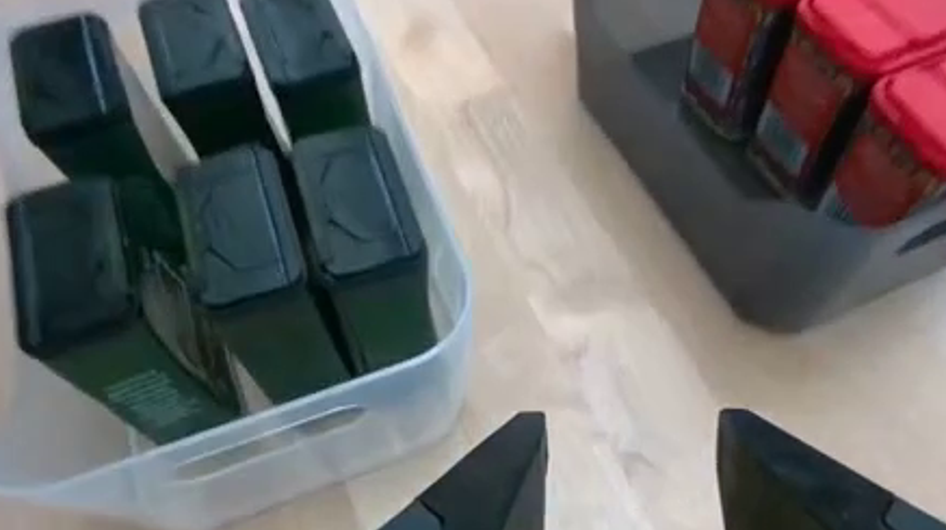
Q1. If the dark grey tray at (x=797, y=265) is the target, which direction of camera turn would worsen the aim, right or left?
A1. Left

Q2. Would it be wrong to say the part of the dark grey tray at (x=797, y=265) is in the left half of the picture?
A2. Yes

